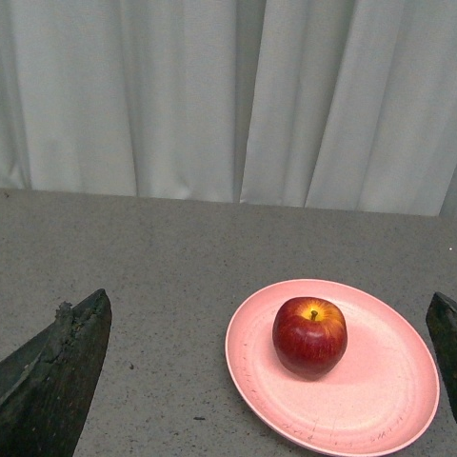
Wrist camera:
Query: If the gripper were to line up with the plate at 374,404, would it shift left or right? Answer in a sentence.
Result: The plate at 374,404 is positioned to the gripper's right.
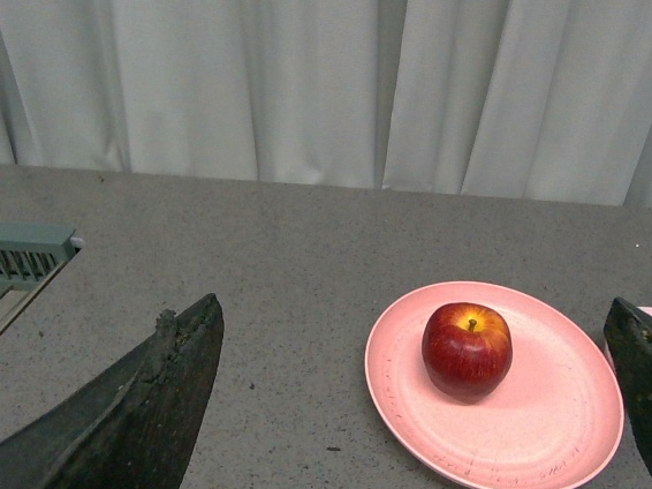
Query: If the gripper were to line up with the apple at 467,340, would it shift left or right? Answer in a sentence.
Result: The apple at 467,340 is positioned to the gripper's right.
